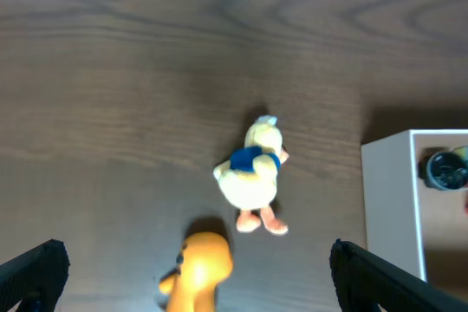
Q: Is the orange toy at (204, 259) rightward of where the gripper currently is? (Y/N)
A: Y.
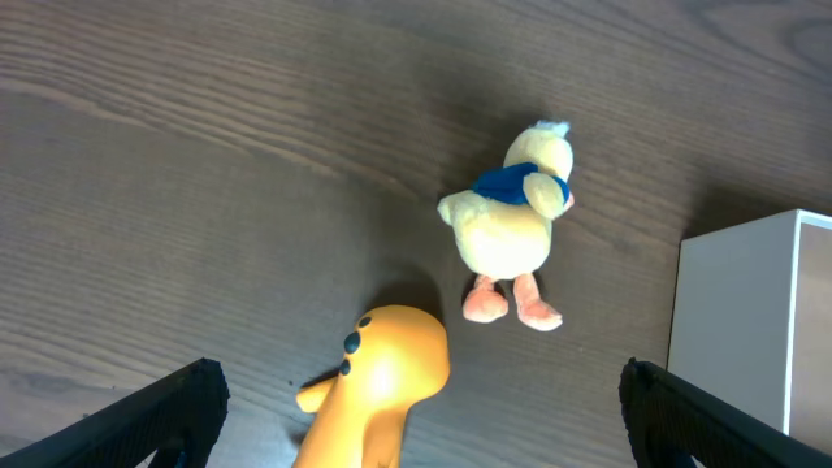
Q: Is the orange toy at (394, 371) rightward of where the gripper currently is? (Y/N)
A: N.
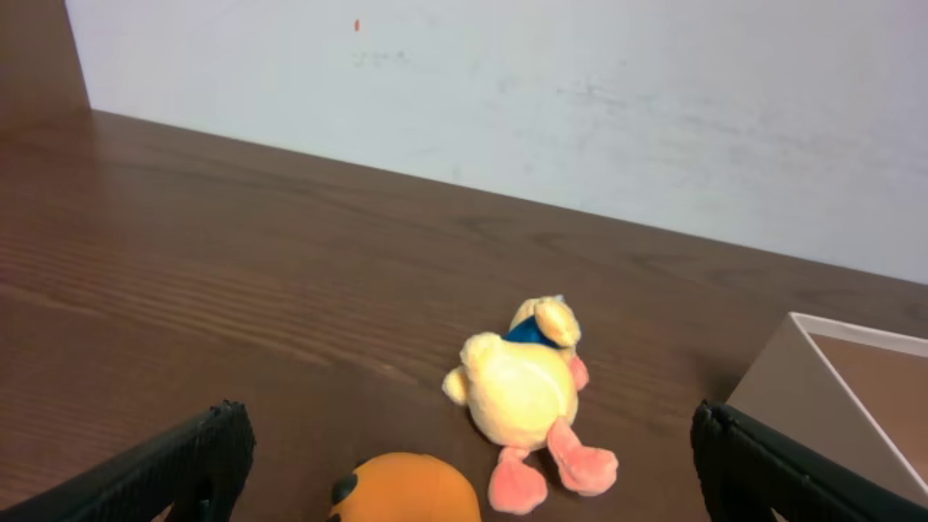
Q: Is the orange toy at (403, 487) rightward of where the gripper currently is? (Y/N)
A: N.
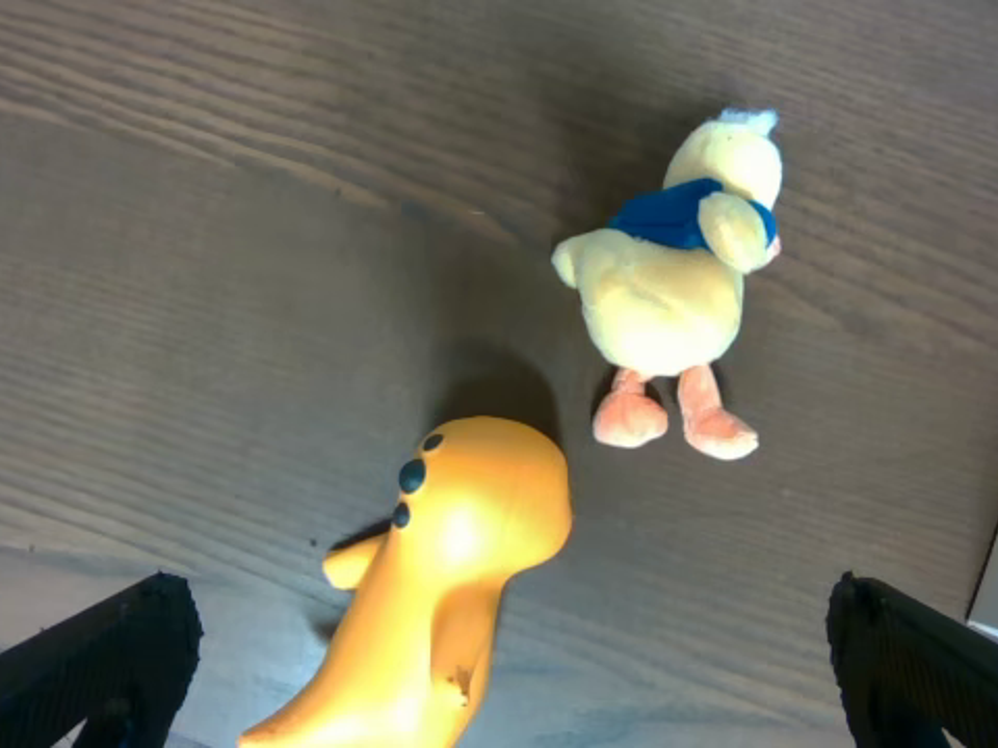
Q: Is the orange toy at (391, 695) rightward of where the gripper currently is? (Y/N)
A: N.
